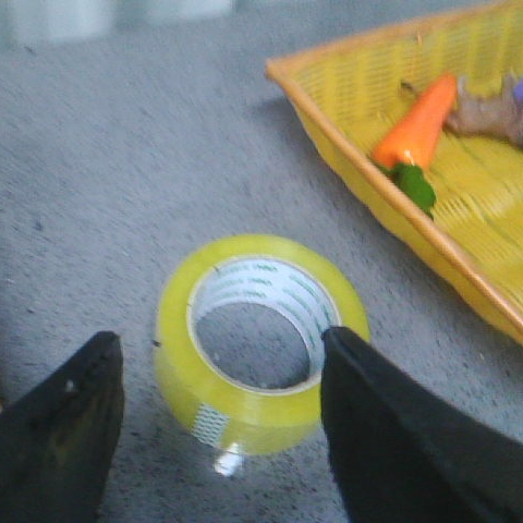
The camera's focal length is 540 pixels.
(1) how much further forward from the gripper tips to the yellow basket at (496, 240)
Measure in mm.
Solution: about 270mm
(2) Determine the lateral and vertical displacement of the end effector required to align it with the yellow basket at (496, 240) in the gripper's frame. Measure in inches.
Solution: right: 8.0in, down: 2.6in
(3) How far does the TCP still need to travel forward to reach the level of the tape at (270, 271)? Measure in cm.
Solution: about 19.0cm
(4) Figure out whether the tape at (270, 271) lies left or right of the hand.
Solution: right
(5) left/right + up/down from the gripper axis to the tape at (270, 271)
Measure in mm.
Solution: right: 32mm, down: 56mm
